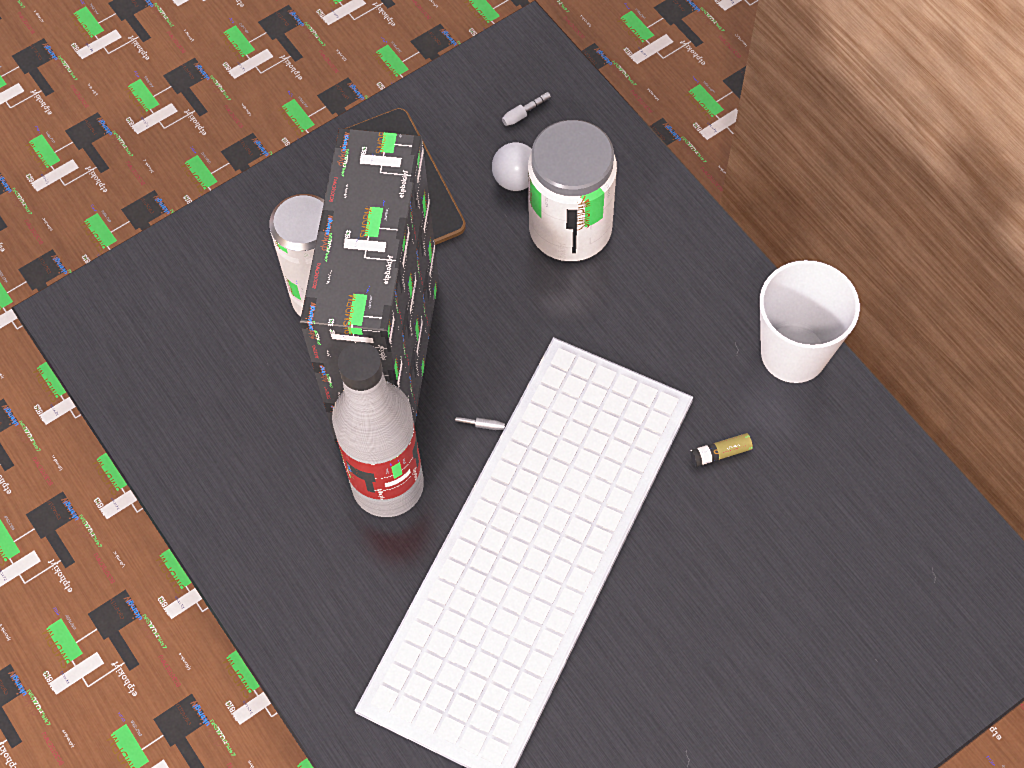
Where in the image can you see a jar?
[571, 190]

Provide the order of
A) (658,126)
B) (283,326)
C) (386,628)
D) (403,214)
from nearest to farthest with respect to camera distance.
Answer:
1. (403,214)
2. (386,628)
3. (283,326)
4. (658,126)

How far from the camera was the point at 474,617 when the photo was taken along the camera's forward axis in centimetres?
127.5

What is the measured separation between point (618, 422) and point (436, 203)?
26.8cm

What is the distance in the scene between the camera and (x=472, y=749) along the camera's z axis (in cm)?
123.1

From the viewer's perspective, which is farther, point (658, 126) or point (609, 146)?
point (658, 126)

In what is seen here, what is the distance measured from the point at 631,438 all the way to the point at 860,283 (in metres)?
0.798

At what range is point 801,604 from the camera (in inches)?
50.90

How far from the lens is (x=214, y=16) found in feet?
8.176

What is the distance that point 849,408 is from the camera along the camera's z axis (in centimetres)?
136.5

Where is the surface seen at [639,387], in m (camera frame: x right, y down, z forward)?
(0.107, 0.003, 1.358)

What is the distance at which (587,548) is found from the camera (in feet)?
4.259

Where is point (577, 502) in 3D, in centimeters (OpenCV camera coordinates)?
(5.3, 9.7, 131.8)

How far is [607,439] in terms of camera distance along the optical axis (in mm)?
1338

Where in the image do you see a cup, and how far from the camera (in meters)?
[805, 318], 1.383 meters

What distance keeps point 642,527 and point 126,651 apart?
3.217ft

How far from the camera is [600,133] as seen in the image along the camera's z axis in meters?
1.342

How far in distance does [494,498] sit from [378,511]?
3.75 inches

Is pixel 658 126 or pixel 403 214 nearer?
pixel 403 214
